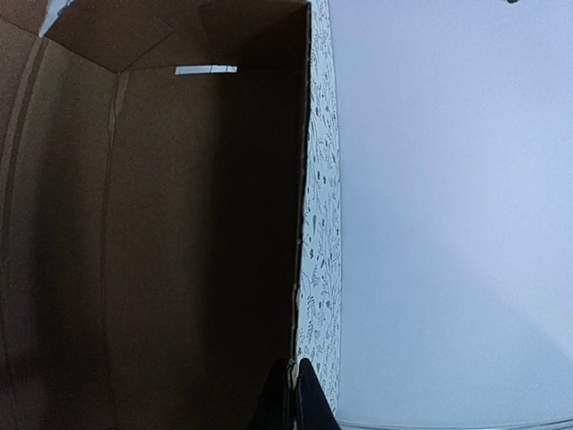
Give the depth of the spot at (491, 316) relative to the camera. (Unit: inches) Around 22.1 inches.
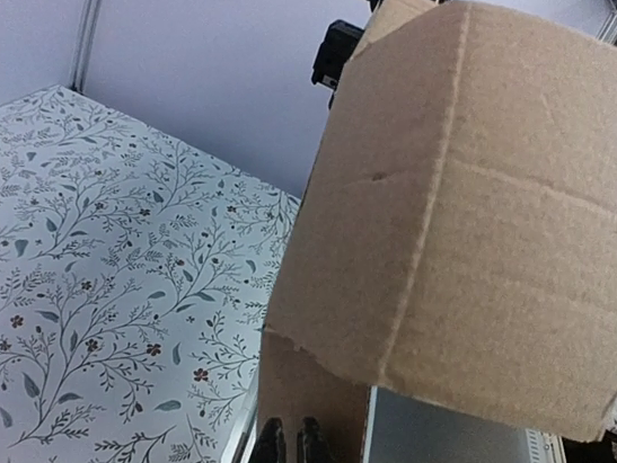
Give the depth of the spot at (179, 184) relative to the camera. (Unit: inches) Around 26.5 inches.
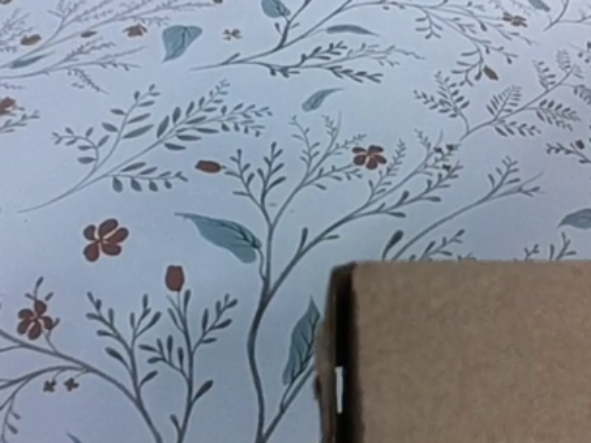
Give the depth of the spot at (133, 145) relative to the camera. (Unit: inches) Around 7.8 inches.
